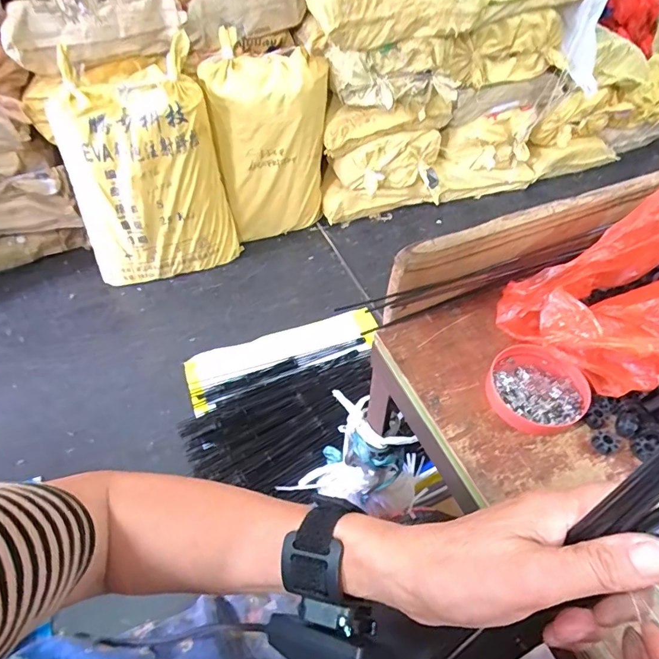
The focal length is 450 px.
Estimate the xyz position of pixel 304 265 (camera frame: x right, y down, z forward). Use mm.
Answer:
(-88, -228, 1639)

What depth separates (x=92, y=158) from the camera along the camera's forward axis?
4.121 ft

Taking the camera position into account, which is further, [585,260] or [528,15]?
[528,15]

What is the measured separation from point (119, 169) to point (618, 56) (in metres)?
1.727

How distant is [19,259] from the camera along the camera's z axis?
167.7cm

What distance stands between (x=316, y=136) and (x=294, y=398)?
32.72 inches

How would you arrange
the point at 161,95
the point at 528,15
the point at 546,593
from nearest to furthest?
the point at 546,593 → the point at 161,95 → the point at 528,15

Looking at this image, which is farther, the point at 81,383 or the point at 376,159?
the point at 376,159

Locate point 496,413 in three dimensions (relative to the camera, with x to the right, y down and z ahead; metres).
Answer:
(0.142, 0.072, 0.381)

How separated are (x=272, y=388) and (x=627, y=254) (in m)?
1.001

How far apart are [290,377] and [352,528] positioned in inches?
42.58

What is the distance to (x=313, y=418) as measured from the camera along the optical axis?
114.1 centimetres

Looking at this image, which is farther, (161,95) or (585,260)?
(161,95)

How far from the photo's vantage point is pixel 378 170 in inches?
63.43

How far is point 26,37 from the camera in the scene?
1213 millimetres

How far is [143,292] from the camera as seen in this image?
159.5cm

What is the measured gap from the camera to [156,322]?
150.0 cm

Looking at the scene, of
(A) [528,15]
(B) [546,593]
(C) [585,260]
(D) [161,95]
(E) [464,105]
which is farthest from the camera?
(E) [464,105]

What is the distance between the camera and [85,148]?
124.2cm

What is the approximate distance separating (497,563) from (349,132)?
4.864 ft

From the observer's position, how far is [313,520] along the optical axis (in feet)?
0.819

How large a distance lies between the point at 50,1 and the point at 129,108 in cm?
30.0

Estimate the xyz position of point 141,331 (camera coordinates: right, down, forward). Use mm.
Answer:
(-604, 8, 1472)
